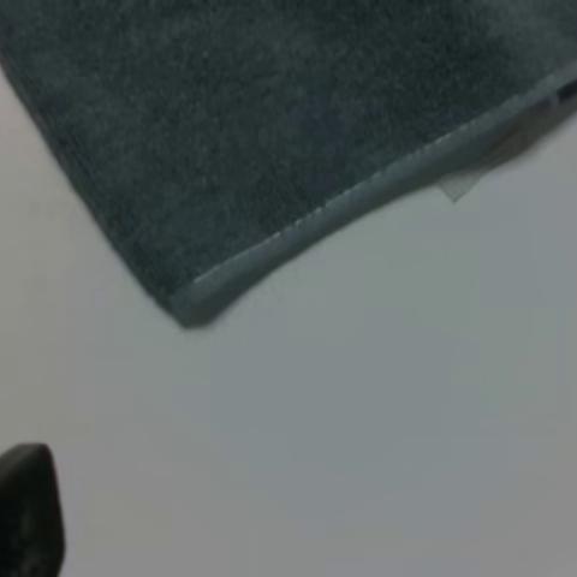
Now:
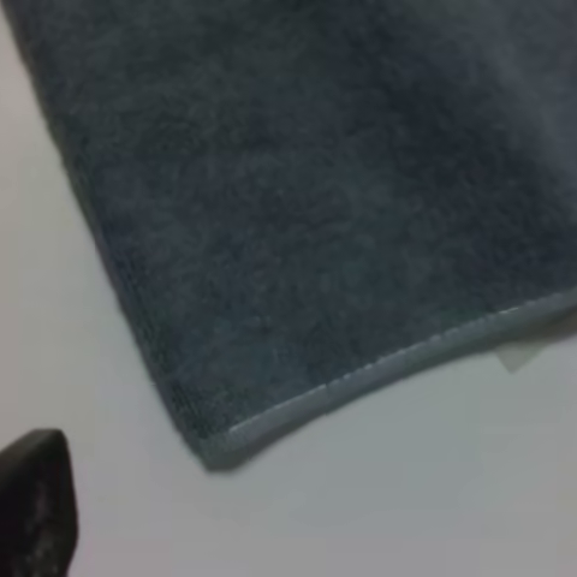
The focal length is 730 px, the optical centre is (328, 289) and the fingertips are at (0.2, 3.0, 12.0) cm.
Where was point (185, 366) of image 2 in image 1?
[141, 228]
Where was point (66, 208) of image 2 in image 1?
[3, 96]
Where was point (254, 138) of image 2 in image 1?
[172, 5]
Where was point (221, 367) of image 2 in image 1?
[176, 226]
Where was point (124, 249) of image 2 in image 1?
[64, 127]
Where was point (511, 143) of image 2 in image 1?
out of view
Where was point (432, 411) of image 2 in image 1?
[385, 249]
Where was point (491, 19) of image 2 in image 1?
out of view
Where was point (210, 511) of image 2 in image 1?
[190, 362]
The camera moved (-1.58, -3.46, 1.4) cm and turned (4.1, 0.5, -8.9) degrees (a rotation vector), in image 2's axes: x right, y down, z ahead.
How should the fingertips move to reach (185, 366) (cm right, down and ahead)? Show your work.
Match in image 1: (141, 228)
Lens distortion: small
Corrected for the turn = (141, 228) rotated by (-4.1, -0.5, 8.9) degrees = (143, 252)
Shift in y = 252 - 366 = -114 px
Pixels from centre = 252 - 289 = -37 px
Depth = (focal length · move down - pixels from centre · move ahead) / shift = (730 · (-3.46) - (-37) · 1.4) / (-114) = (-2525.8 - (-51.8)) / (-114) = -2474 / (-114) = 21.7 cm
Right of the camera = (x - centre x) · depth / focal length = (185 - 328) · 21.7 / 730 = -4.3 cm
Down from the camera = (y - centre y) · depth / focal length = (366 - 289) · 21.7 / 730 = 2.3 cm
Offset = (right, down, depth) - fingertips = (-4.3, 2.3, 21.7) - (0.2, 3.0, 12.0) = (-4.5, -0.7, 9.7) cm
Between the fingers? no
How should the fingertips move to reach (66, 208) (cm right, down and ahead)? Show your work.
Match in image 1: (3, 96)
Lens distortion: small
Corrected for the turn = (3, 96) rotated by (-4.1, -0.5, 8.9) degrees = (31, 103)
Shift in y = 103 - 208 = -105 px
Pixels from centre = 103 - 289 = -186 px
Depth = (focal length · move down - pixels from centre · move ahead) / shift = (730 · (-3.46) - (-186) · 1.4) / (-105) = (-2525.8 - (-260.4)) / (-105) = -2265.4 / (-105) = 21.6 cm
Right of the camera = (x - centre x) · depth / focal length = (66 - 328) · 21.6 / 730 = -7.8 cm
Down from the camera = (y - centre y) · depth / focal length = (208 - 289) · 21.6 / 730 = -2.4 cm
Offset = (right, down, depth) - fingertips = (-7.8, -2.4, 21.6) - (0.2, 3.0, 12.0) = (-8.0, -5.4, 9.6) cm
Between the fingers? no
